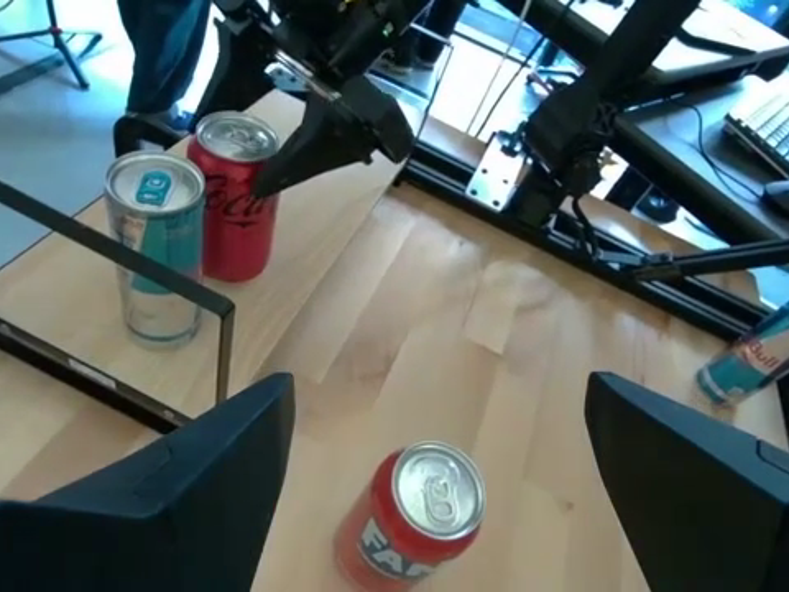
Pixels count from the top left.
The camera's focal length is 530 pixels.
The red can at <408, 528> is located 19.0 cm from the end effector's fingertips.
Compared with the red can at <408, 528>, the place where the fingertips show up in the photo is higher.
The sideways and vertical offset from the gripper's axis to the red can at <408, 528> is 0.1 cm to the right and 14.8 cm down.
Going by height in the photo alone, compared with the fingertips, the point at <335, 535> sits lower.
